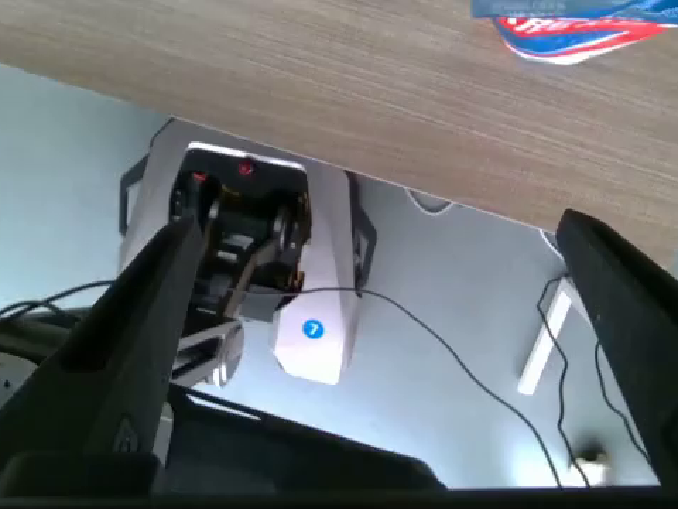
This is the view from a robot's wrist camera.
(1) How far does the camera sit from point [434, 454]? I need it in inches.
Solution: 52.7 inches, roughly.
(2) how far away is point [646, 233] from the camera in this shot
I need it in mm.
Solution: Depth: 418 millimeters.
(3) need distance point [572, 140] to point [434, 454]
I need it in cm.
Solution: roughly 116.1 centimeters
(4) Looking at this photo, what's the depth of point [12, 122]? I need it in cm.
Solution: I'd say 129.6 centimeters.
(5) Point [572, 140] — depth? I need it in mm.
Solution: It's 402 millimeters away.
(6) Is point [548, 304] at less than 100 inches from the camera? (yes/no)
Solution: Yes
